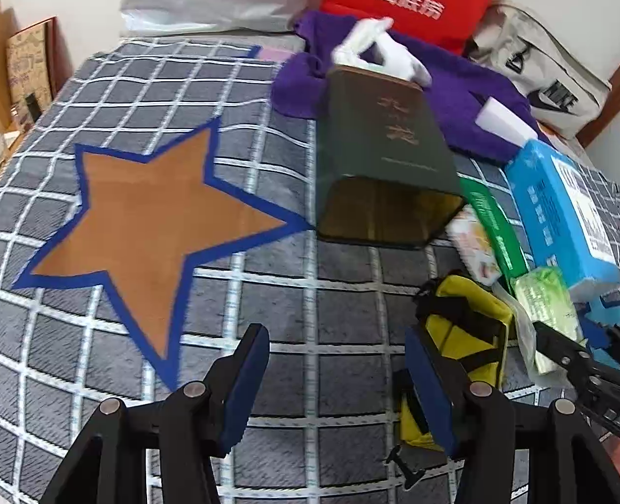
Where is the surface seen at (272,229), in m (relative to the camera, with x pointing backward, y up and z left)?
(-0.187, 0.014, 0.023)

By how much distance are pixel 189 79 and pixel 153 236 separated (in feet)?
0.591

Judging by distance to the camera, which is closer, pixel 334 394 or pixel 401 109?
pixel 334 394

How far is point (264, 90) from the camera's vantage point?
0.824 ft

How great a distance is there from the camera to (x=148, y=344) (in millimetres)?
141

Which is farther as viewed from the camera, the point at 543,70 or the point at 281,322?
the point at 543,70

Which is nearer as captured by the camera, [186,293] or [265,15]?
[186,293]

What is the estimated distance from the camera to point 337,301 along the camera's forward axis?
173mm

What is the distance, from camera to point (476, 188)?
233mm

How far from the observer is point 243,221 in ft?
0.607

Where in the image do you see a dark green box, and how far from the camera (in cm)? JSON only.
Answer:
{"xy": [382, 157], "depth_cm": 15.0}

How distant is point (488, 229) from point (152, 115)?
0.979 ft

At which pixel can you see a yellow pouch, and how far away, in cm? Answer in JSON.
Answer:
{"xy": [460, 334], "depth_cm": 15.6}

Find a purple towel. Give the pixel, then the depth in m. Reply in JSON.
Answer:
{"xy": [460, 89], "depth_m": 0.352}

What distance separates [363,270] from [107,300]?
6.21 inches

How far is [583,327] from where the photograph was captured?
0.201m

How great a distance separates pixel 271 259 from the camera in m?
0.178

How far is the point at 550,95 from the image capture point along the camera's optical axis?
34.7 cm

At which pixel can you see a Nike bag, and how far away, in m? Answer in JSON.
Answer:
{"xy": [548, 75], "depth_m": 0.323}

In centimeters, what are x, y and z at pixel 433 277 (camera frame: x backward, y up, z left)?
(-19.5, -1.8, -8.4)

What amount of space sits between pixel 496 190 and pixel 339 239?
0.188 meters
